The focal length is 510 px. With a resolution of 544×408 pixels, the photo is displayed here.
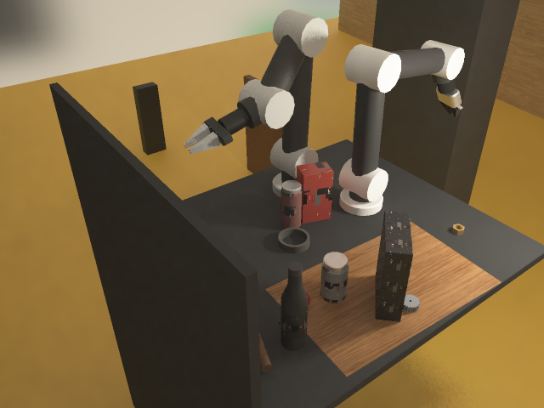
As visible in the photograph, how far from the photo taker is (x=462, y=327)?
234.3cm

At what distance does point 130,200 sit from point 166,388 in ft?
2.020

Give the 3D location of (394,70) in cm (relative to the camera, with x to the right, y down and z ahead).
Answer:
(33.1, -36.1, 137.9)

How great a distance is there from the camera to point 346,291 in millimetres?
1305

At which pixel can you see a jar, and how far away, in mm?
[334,277], 1246 mm

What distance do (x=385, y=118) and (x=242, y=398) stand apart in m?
1.887

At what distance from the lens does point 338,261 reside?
1.251 m

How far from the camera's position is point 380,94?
4.632 feet

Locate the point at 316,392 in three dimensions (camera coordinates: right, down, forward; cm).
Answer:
(9.5, 39.9, 108.8)

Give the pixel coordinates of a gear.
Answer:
(410,303)

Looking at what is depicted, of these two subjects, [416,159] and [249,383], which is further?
[416,159]

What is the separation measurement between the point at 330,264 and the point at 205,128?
1.621 ft

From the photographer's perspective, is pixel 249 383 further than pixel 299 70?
No

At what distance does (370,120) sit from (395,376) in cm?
119.3

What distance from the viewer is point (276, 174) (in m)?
1.827

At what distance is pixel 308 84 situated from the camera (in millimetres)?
1513

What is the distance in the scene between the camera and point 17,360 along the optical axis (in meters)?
2.215

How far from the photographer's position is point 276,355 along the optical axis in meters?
1.168

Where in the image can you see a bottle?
(294, 310)

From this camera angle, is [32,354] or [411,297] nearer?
[411,297]
